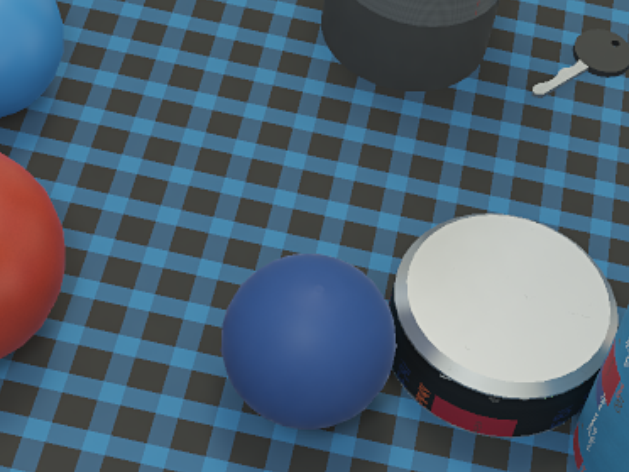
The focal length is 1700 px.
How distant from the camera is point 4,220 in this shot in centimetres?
58.2

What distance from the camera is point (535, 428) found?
2.065 feet

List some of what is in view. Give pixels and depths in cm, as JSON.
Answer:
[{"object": "key", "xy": [592, 58], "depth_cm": 76.3}, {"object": "can", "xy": [499, 325], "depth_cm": 62.4}]

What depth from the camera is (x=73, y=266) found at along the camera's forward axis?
661 mm

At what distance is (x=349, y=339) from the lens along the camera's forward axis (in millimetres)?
586

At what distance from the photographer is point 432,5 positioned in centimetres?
70.1

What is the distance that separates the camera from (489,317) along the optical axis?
24.64 inches
